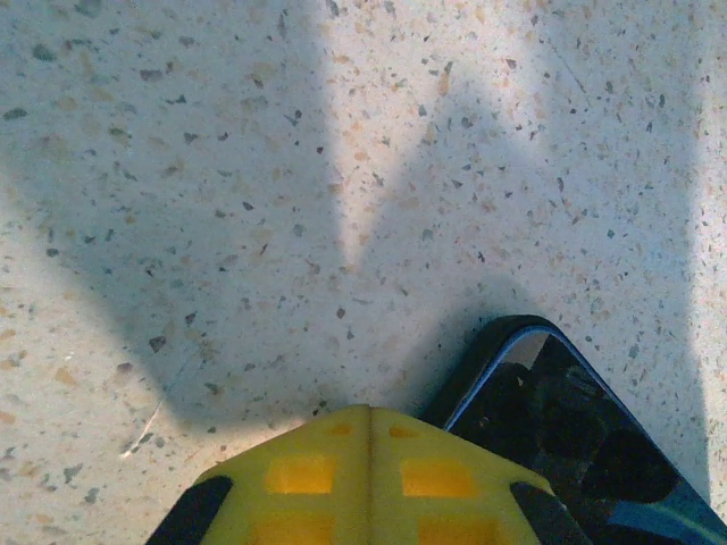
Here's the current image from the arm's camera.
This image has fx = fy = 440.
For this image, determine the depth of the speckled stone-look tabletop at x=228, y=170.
Roughly 3.4 in.

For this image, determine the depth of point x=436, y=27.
Roughly 4.2 in.

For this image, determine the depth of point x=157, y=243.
Roughly 3.2 in.

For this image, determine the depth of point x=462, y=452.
Roughly 2.8 in.

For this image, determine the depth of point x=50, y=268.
Roughly 2.9 in.

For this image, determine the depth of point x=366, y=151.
Roughly 3.9 in.

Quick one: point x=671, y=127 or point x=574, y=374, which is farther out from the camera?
Point x=671, y=127.

